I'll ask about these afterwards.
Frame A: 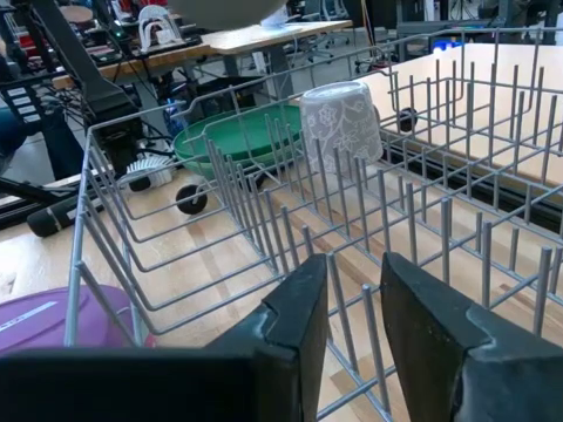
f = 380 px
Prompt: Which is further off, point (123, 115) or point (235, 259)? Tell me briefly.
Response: Point (123, 115), by depth.

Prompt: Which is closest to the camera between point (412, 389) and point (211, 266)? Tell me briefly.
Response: Point (412, 389), it seems.

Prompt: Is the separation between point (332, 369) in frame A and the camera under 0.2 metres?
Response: nope

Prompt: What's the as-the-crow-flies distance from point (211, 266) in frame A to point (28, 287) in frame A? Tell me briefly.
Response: roughly 0.265 metres

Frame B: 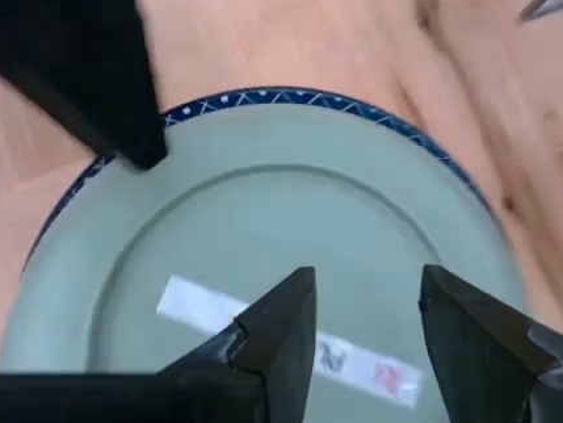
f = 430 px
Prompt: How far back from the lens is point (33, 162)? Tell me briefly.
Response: 0.210 metres from the camera.

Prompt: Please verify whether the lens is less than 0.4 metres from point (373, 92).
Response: yep

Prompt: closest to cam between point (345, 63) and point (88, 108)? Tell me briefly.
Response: I'd say point (88, 108).

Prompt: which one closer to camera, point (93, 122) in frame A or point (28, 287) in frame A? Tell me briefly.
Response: Point (28, 287) in frame A, I think.

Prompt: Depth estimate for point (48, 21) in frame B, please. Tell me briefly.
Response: Around 0.093 metres.

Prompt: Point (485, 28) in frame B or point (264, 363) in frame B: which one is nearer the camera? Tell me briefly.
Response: That would be point (264, 363) in frame B.

